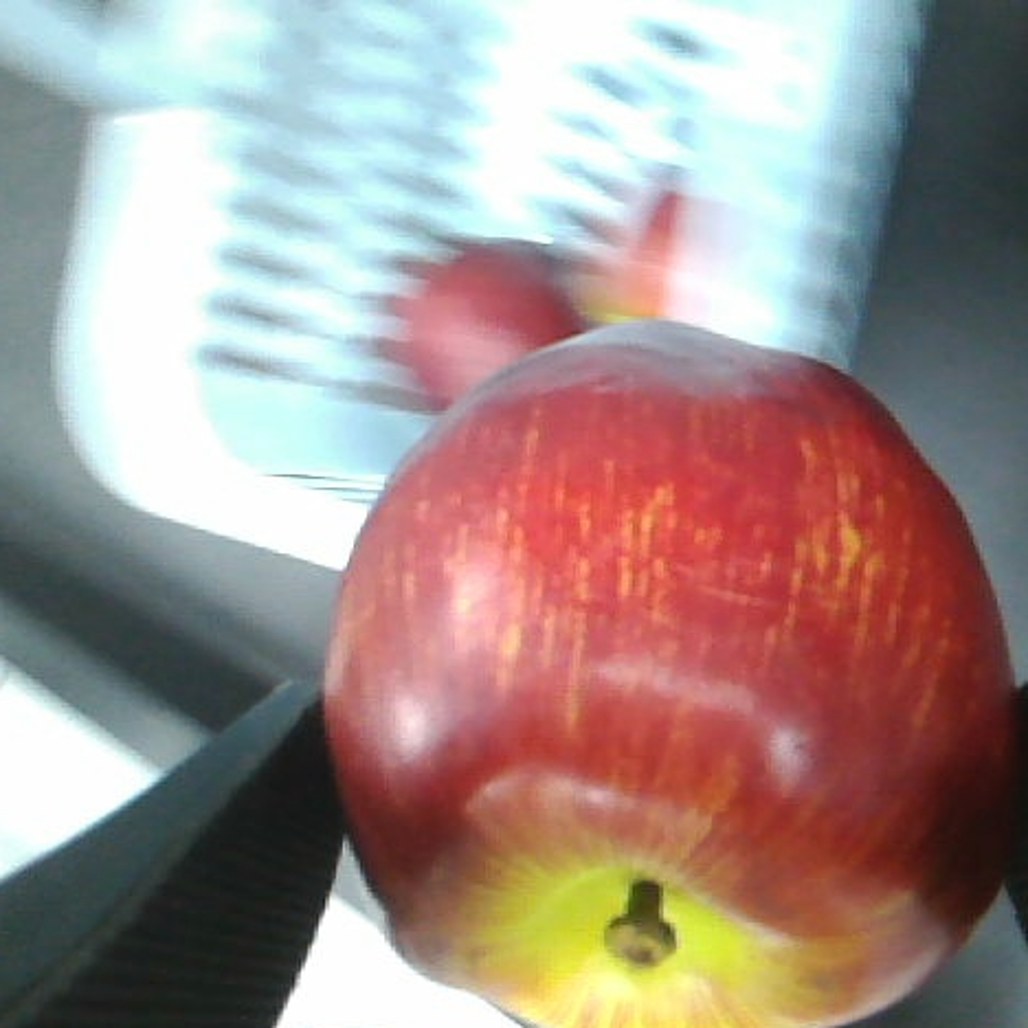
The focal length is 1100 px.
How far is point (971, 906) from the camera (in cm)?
10.8
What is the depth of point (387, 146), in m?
0.375
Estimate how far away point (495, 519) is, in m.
0.100
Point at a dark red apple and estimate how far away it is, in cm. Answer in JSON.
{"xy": [668, 679], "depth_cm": 8.5}
